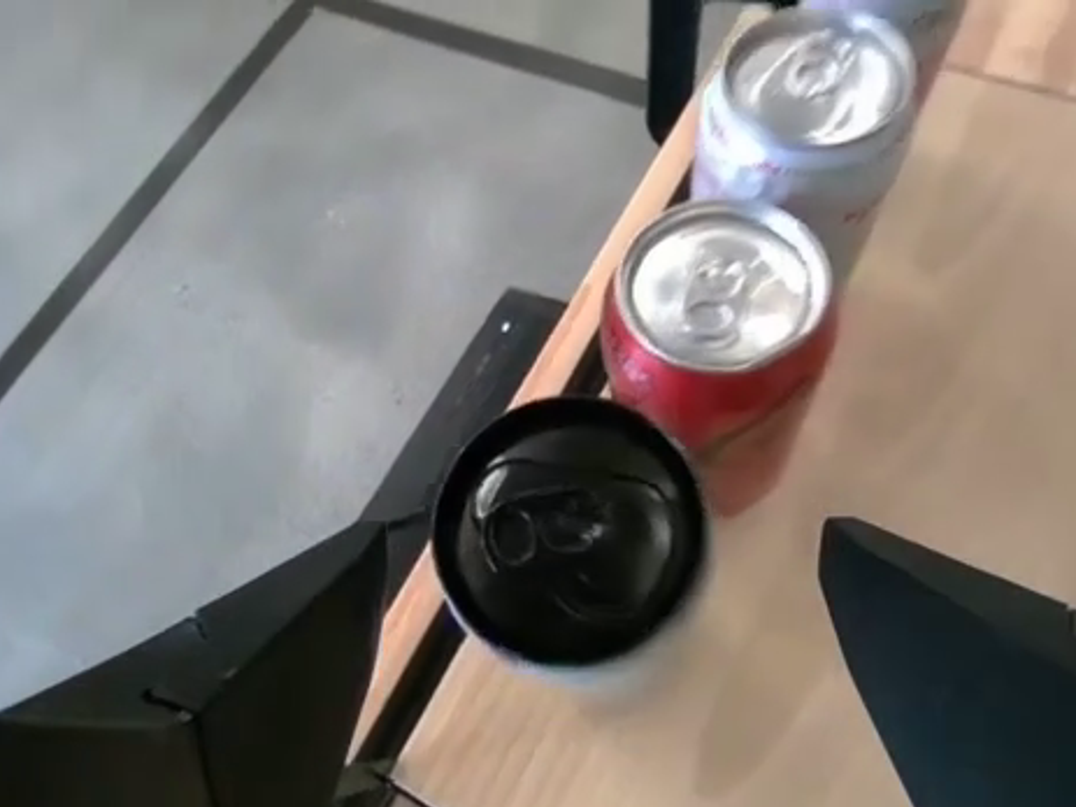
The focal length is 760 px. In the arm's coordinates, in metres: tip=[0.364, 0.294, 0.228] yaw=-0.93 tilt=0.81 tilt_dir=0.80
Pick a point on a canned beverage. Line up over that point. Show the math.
Canned beverage: at (807, 96)
Where the gripper would land: (625, 599)
Error right in the image ~ 0.059 m
Error up in the image ~ 0.152 m
Image right, in the arm's axes = (cos(yaw), sin(yaw)) = (cos(-0.93), sin(-0.93)) = (0.598, -0.802)
Image up, in the arm's axes = (-sin(yaw), cos(yaw)) = (0.802, 0.598)
Move = error right * image right + error up * image up = 0.059 * (0.598, -0.802) + 0.152 * (0.802, 0.598) = (0.157, 0.044) m
Goal = tip + move = (0.364, 0.294) + (0.157, 0.044) = (0.521, 0.338) m
Distance to move = sqrt(0.157**2 + 0.044**2) = 0.163 m
Lined up already (within 0.02 m)? 0.163 >= 0.02, so no
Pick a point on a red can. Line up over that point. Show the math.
Red can: at (719, 303)
Where the gripper would land: (625, 599)
Error right in the image ~ 0.026 m
Error up in the image ~ 0.083 m
Image right, in the arm's axes = (cos(yaw), sin(yaw)) = (cos(-0.93), sin(-0.93)) = (0.598, -0.802)
Image up, in the arm's axes = (-sin(yaw), cos(yaw)) = (0.802, 0.598)
Move = error right * image right + error up * image up = 0.026 * (0.598, -0.802) + 0.083 * (0.802, 0.598) = (0.082, 0.029) m
Goal = tip + move = (0.364, 0.294) + (0.082, 0.029) = (0.446, 0.323) m
Distance to move = sqrt(0.082**2 + 0.029**2) = 0.087 m
Lined up already (within 0.02 m)? 0.087 >= 0.02, so no
